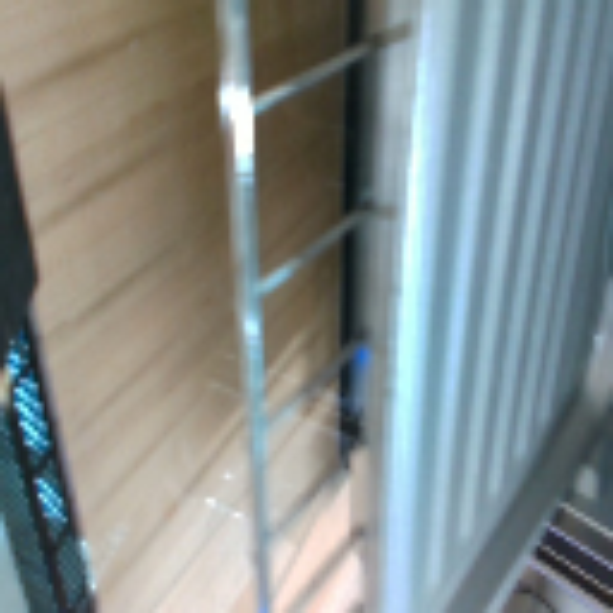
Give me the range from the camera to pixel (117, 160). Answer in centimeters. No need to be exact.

Roughly 16 centimeters.

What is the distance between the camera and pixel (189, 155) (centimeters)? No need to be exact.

Looks like 18 centimeters.

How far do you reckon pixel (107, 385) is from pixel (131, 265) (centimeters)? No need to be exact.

That's roughly 3 centimeters.

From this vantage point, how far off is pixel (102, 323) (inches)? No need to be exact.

It's 7 inches away.

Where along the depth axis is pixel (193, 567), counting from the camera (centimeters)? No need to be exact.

The camera is 23 centimeters from pixel (193, 567).

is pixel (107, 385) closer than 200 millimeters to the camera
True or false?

True.

